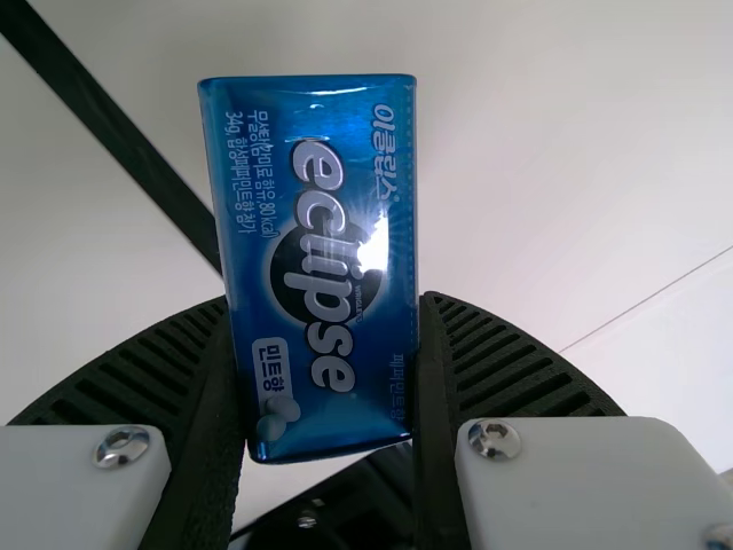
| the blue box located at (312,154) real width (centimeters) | 3.5 |
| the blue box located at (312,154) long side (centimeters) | 7.2 |
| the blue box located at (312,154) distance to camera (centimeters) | 7.8 |
